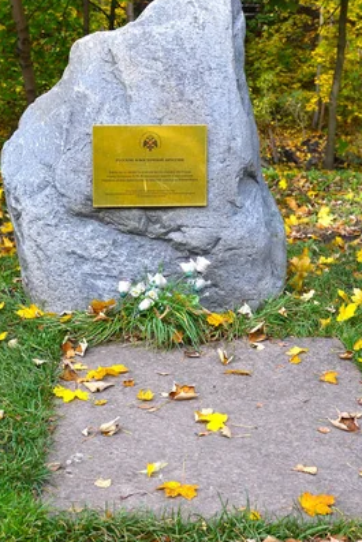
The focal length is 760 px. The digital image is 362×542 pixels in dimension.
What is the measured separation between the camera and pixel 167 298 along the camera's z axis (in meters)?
4.26

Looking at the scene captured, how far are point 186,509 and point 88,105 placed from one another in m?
2.54

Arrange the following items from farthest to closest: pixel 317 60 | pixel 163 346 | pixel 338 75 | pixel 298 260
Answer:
pixel 317 60 → pixel 338 75 → pixel 298 260 → pixel 163 346

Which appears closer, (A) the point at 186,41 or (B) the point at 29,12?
(A) the point at 186,41

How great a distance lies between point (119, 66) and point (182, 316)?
1.49 metres

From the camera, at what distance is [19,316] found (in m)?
4.40

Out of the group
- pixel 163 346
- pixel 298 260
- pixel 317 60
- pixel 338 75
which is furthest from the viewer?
pixel 317 60

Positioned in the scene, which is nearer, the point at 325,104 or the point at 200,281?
the point at 200,281

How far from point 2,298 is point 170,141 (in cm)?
143

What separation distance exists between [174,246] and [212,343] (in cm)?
64

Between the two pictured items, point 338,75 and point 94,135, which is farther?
point 338,75

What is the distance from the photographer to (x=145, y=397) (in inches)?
139

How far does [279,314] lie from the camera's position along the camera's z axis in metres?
4.48

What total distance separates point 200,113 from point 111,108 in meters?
0.51

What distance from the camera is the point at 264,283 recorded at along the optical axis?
457 centimetres

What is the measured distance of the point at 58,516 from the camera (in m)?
2.56

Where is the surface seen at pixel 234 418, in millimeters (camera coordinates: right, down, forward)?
(236, 657, 3412)

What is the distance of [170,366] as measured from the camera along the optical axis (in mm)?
3918

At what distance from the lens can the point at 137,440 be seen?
3206 mm

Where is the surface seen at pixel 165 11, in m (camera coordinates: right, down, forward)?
(-0.09, -1.50, 4.38)

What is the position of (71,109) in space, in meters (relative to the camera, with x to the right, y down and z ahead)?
(-0.64, -0.95, 4.42)

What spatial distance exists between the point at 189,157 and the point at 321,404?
5.35 ft

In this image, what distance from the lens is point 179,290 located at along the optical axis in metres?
4.37
